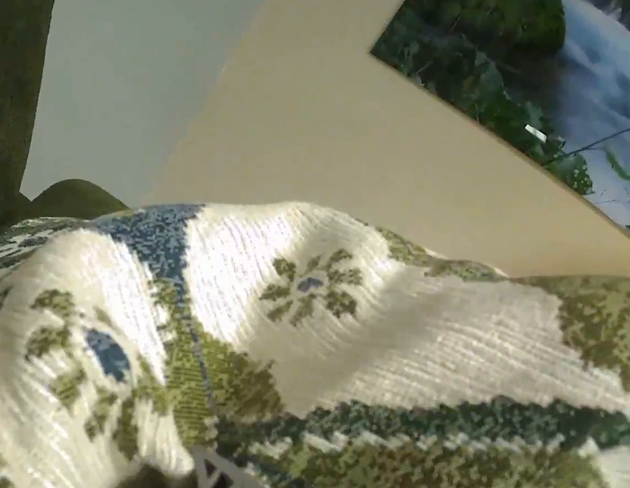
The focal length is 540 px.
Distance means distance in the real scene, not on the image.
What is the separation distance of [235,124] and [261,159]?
127 millimetres

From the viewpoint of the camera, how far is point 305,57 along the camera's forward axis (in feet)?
4.872

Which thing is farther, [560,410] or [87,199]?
[87,199]

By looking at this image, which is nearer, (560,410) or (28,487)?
(28,487)

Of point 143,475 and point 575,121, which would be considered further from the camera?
point 575,121

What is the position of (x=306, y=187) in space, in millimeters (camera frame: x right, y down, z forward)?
(-13, -154, 1494)

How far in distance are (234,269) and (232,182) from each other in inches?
56.51

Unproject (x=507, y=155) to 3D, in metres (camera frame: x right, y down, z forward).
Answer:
(0.444, -0.203, 1.338)

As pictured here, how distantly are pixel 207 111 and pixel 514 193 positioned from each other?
0.834m

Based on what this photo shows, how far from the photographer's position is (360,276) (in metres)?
0.150

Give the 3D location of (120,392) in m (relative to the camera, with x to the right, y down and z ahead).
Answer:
(-0.038, 0.029, 0.102)

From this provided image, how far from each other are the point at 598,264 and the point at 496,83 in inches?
18.41

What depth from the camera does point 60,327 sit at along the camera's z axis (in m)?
0.100

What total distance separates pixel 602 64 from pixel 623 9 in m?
0.136

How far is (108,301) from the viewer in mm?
115

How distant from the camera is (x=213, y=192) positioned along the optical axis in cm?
157.5

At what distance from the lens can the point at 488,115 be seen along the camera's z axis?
1.349 metres

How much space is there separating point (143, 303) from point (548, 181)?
132.5 cm

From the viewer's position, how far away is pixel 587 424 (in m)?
0.117

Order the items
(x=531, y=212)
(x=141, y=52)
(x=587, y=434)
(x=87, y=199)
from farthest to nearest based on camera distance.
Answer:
(x=531, y=212)
(x=141, y=52)
(x=87, y=199)
(x=587, y=434)

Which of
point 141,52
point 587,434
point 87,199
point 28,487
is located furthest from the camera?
point 141,52

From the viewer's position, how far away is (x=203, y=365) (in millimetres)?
130

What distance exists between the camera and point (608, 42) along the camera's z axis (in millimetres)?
1262
